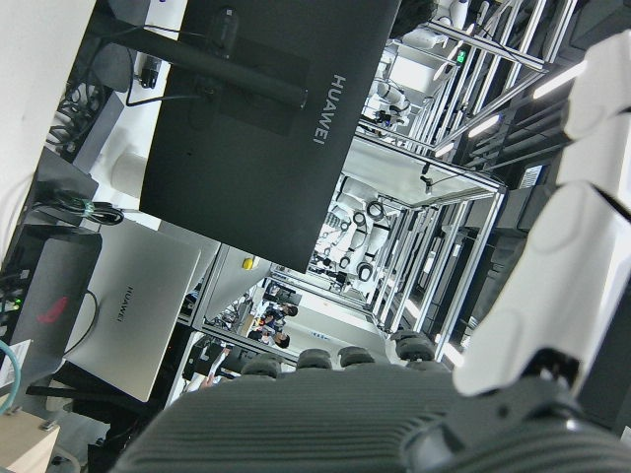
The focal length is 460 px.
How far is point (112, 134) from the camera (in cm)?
83.9
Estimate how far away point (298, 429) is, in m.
0.086
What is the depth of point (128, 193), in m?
0.906
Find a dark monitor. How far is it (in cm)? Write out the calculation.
Pixel: (244, 167)
Endpoints: (170, 73), (351, 136)
Size in the image = √((351 − 170)² + (136 − 73)²) = 192 px
Actual size ≈ 31.2 cm
Depth = focal length × actual size ÷ size in the image = 460 × 31.2 ÷ 192 = 74.8 cm
